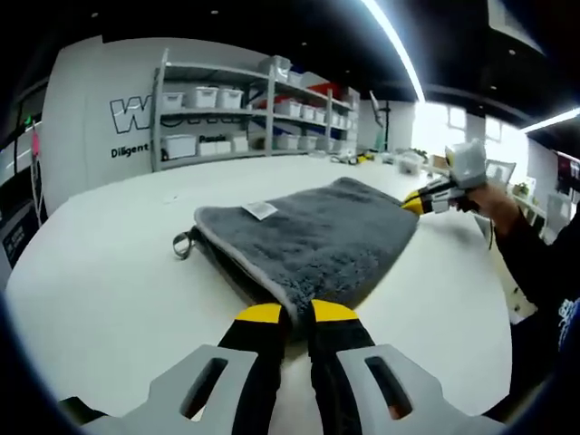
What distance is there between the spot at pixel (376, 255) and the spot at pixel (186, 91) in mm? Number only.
2827
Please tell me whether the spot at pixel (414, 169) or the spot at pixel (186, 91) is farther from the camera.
spot at pixel (186, 91)
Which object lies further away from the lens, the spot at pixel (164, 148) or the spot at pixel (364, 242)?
spot at pixel (164, 148)
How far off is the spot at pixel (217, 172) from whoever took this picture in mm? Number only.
667
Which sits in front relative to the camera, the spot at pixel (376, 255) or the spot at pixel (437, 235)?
spot at pixel (376, 255)
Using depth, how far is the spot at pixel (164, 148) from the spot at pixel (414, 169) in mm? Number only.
2428
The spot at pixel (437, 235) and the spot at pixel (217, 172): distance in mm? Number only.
695
